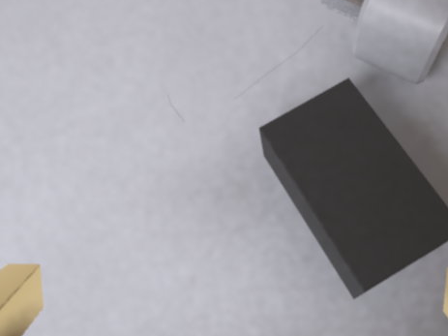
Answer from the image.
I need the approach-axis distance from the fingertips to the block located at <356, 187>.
The block located at <356, 187>: 4.0cm.
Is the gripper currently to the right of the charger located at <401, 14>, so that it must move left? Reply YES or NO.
NO
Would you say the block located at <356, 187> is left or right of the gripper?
It's right for the block located at <356, 187>.
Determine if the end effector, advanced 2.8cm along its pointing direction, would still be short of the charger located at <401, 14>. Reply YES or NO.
YES
